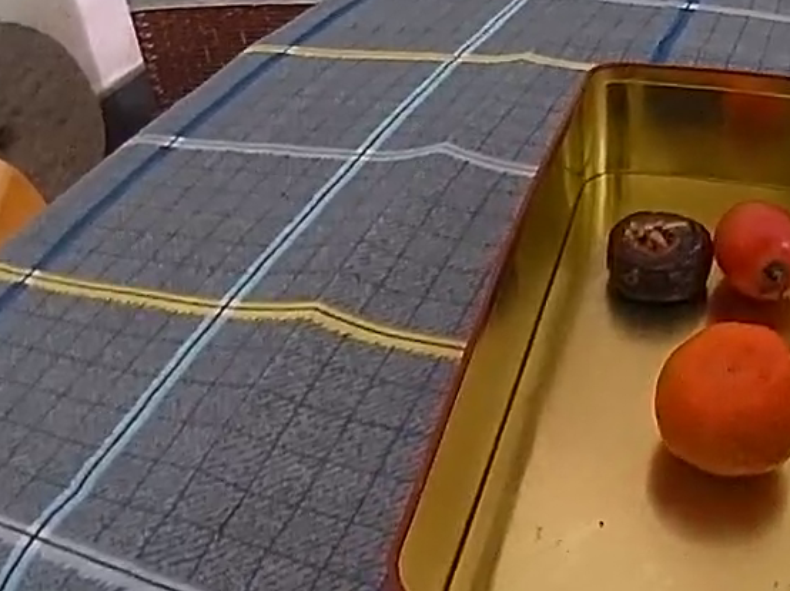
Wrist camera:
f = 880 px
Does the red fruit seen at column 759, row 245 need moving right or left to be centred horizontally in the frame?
left
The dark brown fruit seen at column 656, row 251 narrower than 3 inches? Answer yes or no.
yes
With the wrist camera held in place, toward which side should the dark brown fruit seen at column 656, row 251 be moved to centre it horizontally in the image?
left
